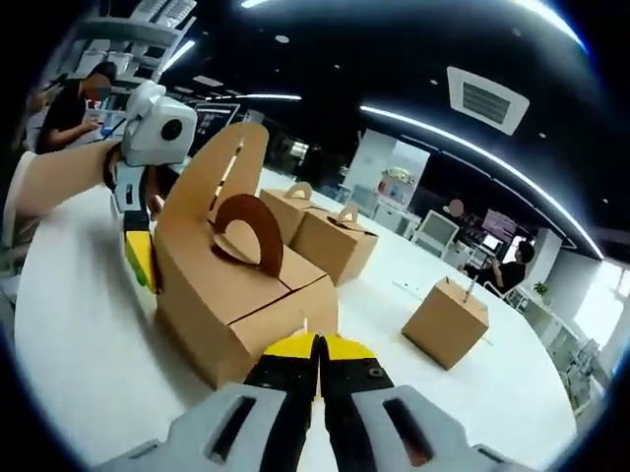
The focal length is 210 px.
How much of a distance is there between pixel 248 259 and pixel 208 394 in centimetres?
10.4

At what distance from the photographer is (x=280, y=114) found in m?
4.47

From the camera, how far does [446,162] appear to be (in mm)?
3500

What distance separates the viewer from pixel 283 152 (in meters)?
4.64

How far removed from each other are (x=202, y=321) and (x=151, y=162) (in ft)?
0.55

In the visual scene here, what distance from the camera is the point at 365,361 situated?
77 mm

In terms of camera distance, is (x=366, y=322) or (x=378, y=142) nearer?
(x=366, y=322)

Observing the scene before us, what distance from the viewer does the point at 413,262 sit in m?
0.62

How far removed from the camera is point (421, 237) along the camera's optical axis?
90.26 inches

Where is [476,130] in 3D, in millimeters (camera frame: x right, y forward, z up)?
(2355, 2124, 1600)

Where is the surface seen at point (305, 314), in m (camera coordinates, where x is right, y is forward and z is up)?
(-0.008, 0.121, -0.047)

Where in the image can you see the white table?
(79,365)

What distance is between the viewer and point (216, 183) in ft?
0.43

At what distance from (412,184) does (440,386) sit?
389.4 cm

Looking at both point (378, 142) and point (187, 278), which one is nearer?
point (187, 278)

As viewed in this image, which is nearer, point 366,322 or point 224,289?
point 224,289

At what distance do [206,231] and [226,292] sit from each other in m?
0.06

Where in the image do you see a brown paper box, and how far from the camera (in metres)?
(231, 305), 0.092 metres

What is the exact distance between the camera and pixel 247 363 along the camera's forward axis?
8.8 centimetres
